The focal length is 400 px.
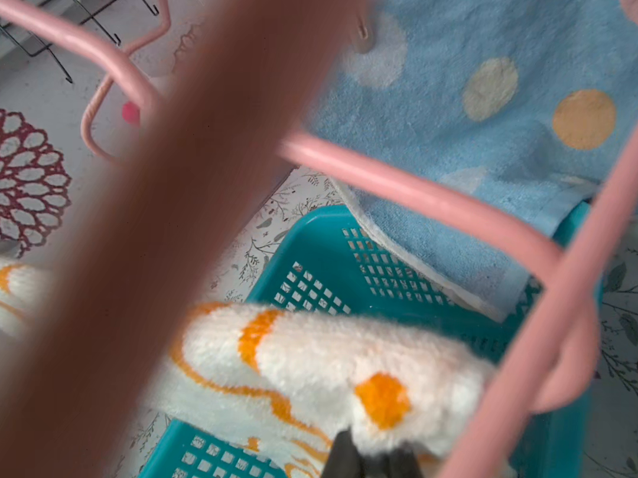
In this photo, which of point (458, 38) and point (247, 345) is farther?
point (458, 38)

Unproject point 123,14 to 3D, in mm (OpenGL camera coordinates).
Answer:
(-273, 299, -600)

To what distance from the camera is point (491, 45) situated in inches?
9.63

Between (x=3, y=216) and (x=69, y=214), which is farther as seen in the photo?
(x=69, y=214)

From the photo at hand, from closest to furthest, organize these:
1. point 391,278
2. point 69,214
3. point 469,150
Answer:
point 469,150 < point 391,278 < point 69,214

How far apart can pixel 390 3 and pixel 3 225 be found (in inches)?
24.12

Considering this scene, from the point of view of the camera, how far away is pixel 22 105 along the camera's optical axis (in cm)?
58.3

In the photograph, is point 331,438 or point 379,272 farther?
point 379,272

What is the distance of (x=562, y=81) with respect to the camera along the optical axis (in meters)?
0.269

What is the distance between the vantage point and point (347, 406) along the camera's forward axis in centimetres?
9.4

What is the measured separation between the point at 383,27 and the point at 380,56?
0.016 metres

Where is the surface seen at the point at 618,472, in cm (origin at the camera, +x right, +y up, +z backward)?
(17.6, -12.9, -21.4)

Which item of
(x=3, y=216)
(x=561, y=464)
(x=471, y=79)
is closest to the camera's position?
(x=561, y=464)

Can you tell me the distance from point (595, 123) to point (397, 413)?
0.973 feet

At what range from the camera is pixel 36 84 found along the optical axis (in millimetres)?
585

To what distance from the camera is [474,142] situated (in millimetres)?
284

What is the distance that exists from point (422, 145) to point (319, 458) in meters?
0.210

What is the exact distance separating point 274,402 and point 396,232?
0.174m

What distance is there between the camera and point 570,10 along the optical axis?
0.779 ft

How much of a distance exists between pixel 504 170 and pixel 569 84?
3.49 inches

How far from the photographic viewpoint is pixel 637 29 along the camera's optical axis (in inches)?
9.22

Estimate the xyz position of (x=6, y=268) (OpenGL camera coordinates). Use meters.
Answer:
(-0.120, -0.010, -0.173)

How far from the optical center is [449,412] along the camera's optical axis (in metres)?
0.080
